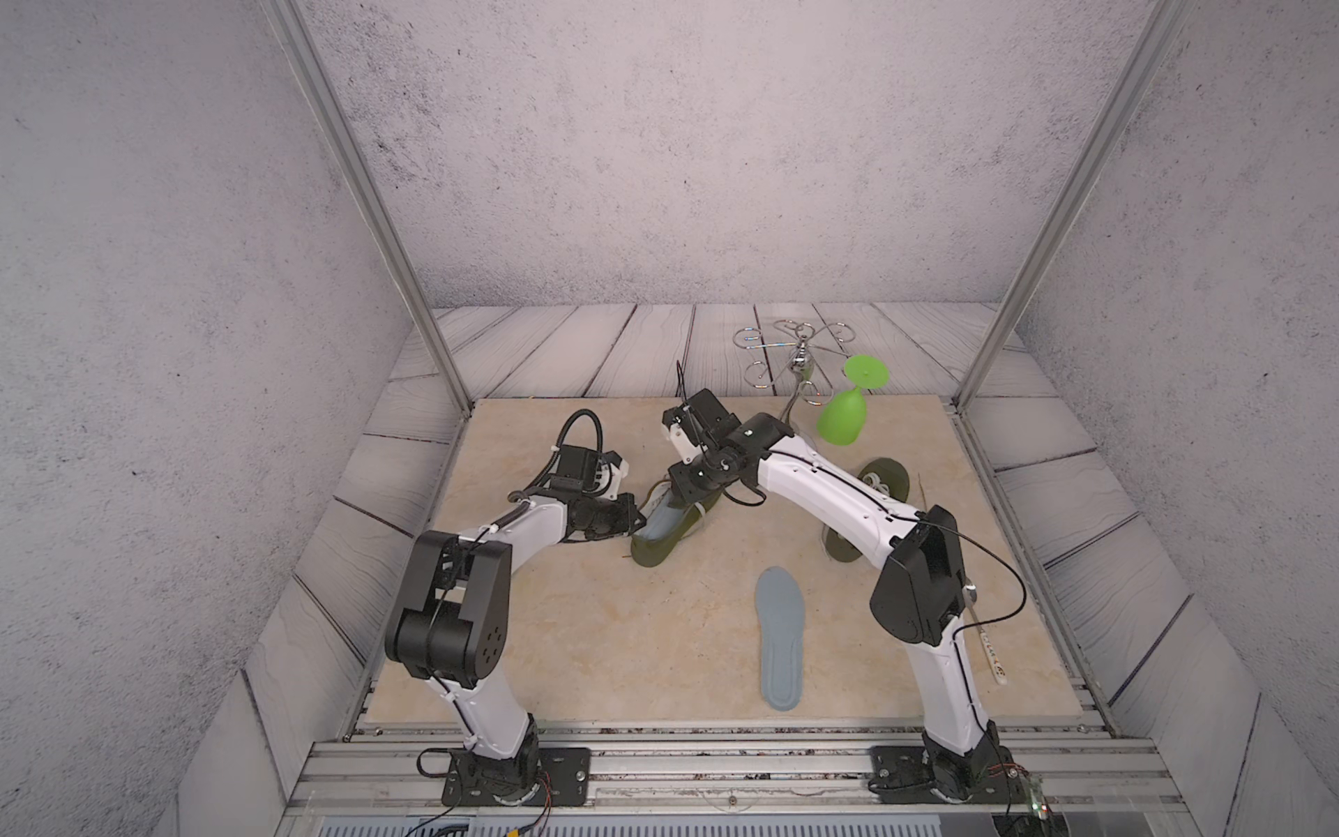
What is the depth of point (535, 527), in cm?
62.3
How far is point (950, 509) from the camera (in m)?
1.037
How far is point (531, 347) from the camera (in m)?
1.160
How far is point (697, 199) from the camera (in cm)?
92.5
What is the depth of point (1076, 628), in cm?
92.5
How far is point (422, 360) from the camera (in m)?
1.118
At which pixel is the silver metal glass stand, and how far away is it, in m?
(792, 352), 0.926 m
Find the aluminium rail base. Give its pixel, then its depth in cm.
(695, 766), 76.3 cm
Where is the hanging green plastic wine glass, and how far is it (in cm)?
(842, 416), 96.0 cm
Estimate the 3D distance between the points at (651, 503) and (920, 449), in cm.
61.0
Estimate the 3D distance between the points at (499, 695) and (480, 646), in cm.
14.7
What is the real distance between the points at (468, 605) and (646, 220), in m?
0.732
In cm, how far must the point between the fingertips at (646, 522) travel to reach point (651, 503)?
3.8
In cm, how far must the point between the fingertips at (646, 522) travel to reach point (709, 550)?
13.3
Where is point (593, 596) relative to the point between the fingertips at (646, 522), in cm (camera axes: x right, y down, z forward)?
-9.2, 12.7, -2.1
